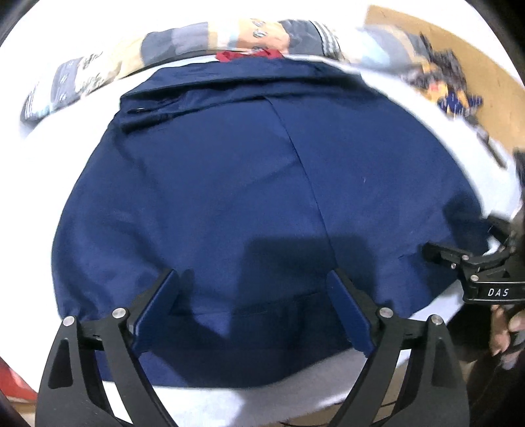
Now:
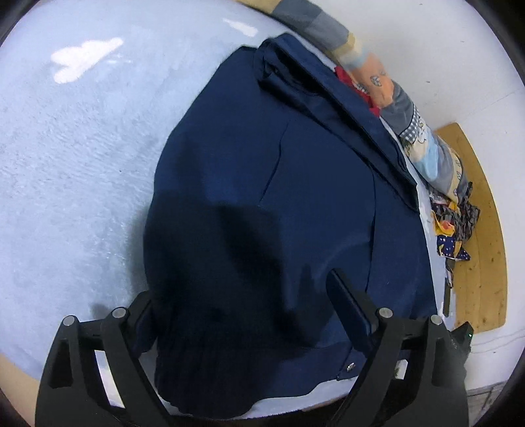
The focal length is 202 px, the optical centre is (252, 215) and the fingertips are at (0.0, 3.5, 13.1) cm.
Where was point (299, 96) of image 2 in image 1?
[160, 111]
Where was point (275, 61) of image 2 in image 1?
[133, 105]
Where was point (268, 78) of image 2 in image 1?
[120, 124]
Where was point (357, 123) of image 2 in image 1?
[233, 80]
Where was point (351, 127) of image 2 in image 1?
[233, 86]
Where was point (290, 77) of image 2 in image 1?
[155, 103]
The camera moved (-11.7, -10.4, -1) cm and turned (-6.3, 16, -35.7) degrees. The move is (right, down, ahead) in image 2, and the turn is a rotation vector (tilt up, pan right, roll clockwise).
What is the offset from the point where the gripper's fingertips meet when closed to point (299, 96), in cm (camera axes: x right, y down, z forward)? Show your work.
In image 1: (160, 111)
Lens distortion: too large to triangulate
Depth by eye ≈ 19.9 cm
Right of the camera ≈ 5.3 cm
Down from the camera ≈ -13.7 cm
Offset = (right, down, depth) - fingertips = (5.3, -13.7, 19.9) - (0.0, 3.5, 13.1) = (5.3, -17.2, 6.8) cm
Between the fingers? no
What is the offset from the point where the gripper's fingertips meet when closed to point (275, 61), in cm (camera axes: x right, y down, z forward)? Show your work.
In image 1: (133, 105)
Lens distortion: too large to triangulate
Depth by eye ≈ 19.3 cm
Right of the camera ≈ 2.8 cm
Down from the camera ≈ -18.9 cm
Offset = (right, down, depth) - fingertips = (2.8, -18.9, 19.3) - (0.0, 3.5, 13.1) = (2.8, -22.4, 6.2) cm
Between the fingers? no
